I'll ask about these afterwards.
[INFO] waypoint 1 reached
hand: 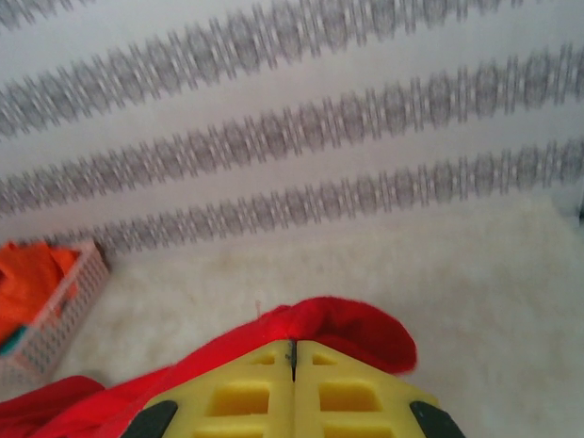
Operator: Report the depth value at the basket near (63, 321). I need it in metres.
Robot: 0.603 m
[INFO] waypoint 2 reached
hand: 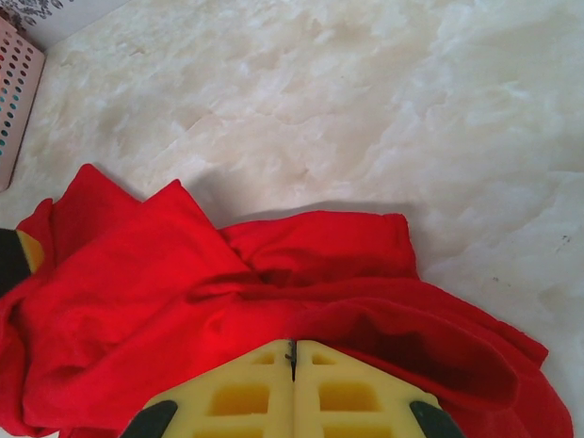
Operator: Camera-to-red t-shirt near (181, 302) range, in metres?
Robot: 0.228 m
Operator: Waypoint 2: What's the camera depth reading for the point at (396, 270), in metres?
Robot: 0.203 m
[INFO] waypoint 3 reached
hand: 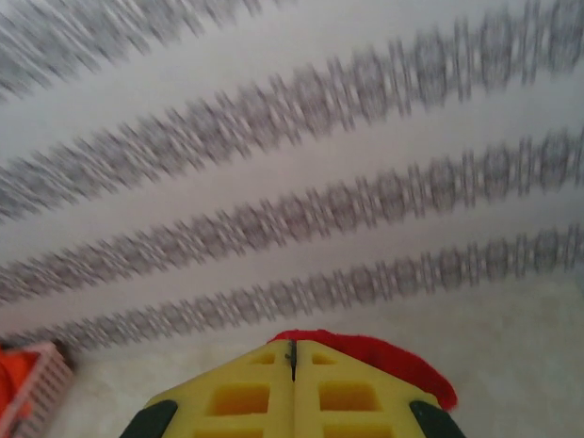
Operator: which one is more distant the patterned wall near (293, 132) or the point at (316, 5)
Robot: the patterned wall near (293, 132)
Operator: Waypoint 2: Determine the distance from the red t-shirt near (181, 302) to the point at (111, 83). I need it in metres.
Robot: 0.343 m
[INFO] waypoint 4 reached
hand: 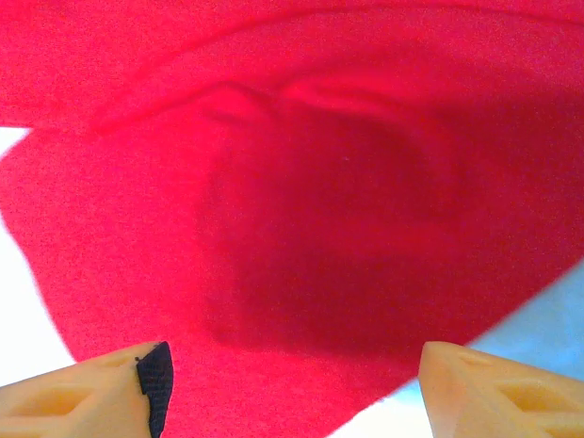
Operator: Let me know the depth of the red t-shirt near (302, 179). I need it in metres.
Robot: 0.126 m
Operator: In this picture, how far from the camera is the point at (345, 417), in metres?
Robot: 0.121 m
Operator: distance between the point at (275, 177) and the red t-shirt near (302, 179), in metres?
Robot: 0.010 m
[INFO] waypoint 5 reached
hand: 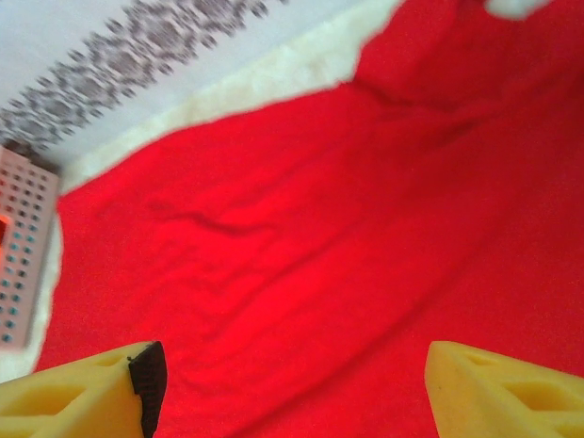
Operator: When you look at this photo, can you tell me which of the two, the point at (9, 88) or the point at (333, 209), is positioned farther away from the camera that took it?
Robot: the point at (9, 88)
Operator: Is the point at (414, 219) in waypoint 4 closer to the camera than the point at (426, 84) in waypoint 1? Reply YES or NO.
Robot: YES
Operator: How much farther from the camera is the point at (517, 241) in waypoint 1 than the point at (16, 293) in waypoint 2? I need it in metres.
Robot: 0.223 m
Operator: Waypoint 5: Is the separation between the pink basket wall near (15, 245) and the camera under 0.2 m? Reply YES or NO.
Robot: NO
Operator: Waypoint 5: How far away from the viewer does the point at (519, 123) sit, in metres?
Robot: 0.202 m
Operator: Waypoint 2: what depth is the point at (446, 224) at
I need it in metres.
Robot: 0.214 m
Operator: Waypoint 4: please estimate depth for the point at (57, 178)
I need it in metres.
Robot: 0.155 m
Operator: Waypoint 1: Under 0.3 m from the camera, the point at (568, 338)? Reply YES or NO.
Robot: NO
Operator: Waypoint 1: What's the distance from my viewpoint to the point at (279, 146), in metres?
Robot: 0.566 m
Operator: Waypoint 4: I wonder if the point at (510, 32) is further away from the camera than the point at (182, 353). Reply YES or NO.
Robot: NO
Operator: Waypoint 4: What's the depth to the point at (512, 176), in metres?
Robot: 0.109 m
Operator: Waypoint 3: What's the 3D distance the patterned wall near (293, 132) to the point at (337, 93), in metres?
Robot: 0.062 m
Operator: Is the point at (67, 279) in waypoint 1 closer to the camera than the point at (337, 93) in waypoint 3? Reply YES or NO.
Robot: NO
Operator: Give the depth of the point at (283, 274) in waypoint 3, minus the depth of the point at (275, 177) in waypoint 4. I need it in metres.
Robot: 0.391 m
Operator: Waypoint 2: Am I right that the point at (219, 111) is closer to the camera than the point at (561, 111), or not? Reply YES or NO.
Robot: NO
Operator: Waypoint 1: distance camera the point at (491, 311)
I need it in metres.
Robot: 0.458 m
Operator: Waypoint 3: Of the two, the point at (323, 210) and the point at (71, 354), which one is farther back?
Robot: the point at (71, 354)
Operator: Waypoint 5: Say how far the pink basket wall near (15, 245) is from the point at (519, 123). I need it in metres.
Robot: 0.520 m
